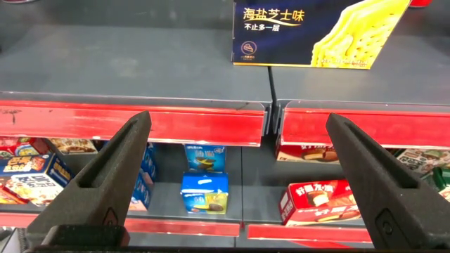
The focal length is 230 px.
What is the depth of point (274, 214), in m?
0.556
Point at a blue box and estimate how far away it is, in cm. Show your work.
Position in the image: (204, 185)
Edge pixels: (180, 192), (228, 193)
Span in the image = sqrt((228 - 180)^2 + (193 - 192)^2) = 48 px
Real span ≈ 9.7 cm
Depth = focal length * real span / span in the image = 230 * 9.7 / 48 = 46.5 cm
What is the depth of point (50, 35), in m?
0.307
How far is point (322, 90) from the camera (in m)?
0.243
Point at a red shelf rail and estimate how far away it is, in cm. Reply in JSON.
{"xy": [183, 125], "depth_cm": 23.8}
